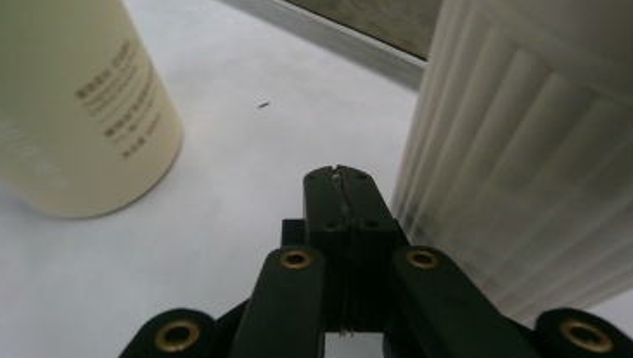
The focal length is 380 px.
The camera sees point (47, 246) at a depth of 154 millimetres.
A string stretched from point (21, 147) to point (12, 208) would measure 66 millimetres.
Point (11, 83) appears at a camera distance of 103 millimetres.
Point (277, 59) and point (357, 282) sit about 164 millimetres from each other.
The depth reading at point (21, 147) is 120 millimetres.
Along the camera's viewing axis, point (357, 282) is 79 millimetres out.
